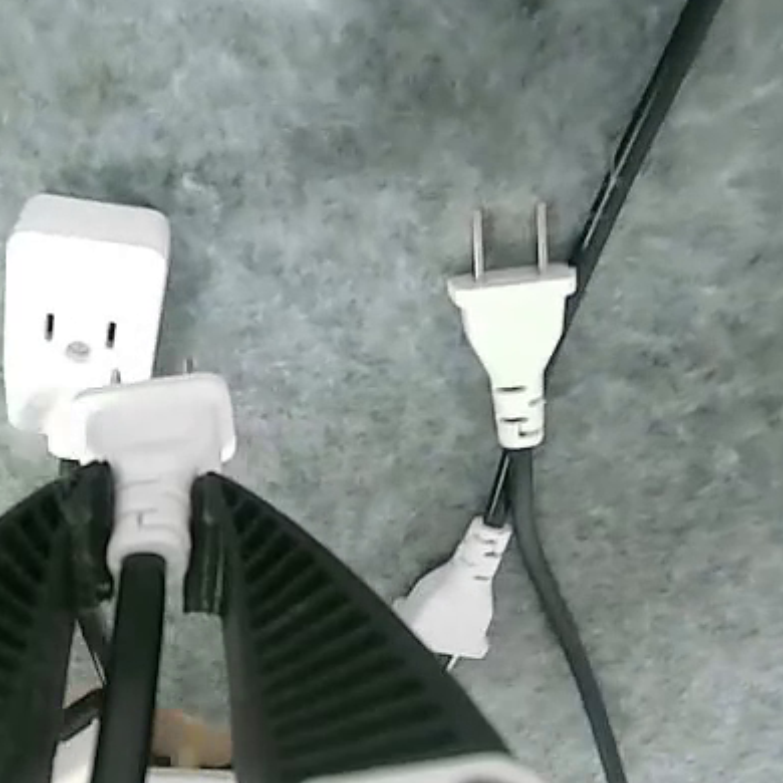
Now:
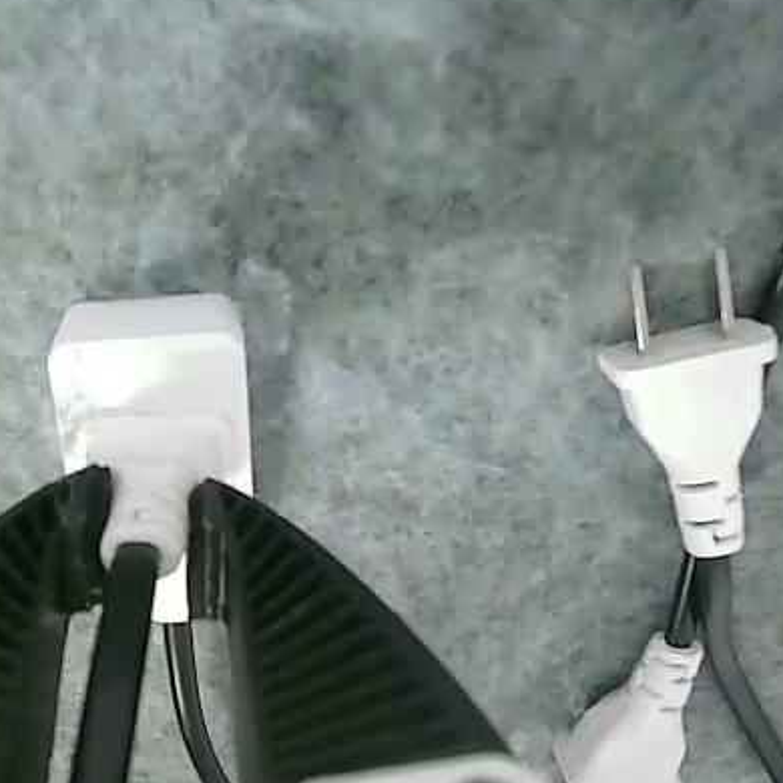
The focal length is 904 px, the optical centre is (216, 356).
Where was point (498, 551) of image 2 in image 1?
[359, 437]
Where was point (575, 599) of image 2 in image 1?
[416, 483]
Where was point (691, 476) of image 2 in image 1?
[506, 382]
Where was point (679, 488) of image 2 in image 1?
[497, 391]
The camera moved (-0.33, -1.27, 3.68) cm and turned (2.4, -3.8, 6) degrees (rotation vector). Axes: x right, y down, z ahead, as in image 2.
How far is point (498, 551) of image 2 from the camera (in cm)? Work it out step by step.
In image 1: (359, 437)
Lens distortion: small
Corrected for the turn = (359, 437) rotated by (-2.4, 3.8, -6) degrees = (432, 458)
Disparity in y = 458 - 551 = -93 px
Pixels from centre = 458 - 356 = 102 px
Depth = (focal length × move down - pixels from centre × move ahead) / disparity = (904 × (-1.27) - 102 × 3.68) / (-93) = (-1148.08 - 375.36) / (-93) = -1523.44 / (-93) = 16.4 cm
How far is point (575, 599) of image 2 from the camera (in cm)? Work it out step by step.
In image 1: (416, 483)
Lens distortion: small
Corrected for the turn = (416, 483) rotated by (-2.4, 3.8, -6) degrees = (496, 499)
Disparity in y = 499 - 599 = -100 px
Pixels from centre = 499 - 356 = 143 px
Depth = (focal length × move down - pixels from centre × move ahead) / disparity = (904 × (-1.27) - 143 × 3.68) / (-100) = (-1148.08 - 526.24) / (-100) = -1674.32 / (-100) = 16.7 cm
